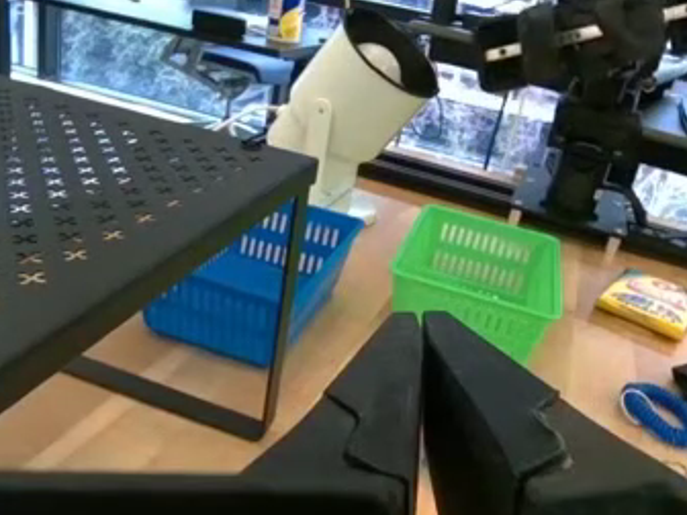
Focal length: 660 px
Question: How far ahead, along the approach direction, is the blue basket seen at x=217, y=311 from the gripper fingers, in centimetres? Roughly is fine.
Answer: About 25 centimetres

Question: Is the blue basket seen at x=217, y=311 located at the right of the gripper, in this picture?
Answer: No

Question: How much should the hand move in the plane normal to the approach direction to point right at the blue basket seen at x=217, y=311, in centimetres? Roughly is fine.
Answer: Left by 9 centimetres / down by 12 centimetres

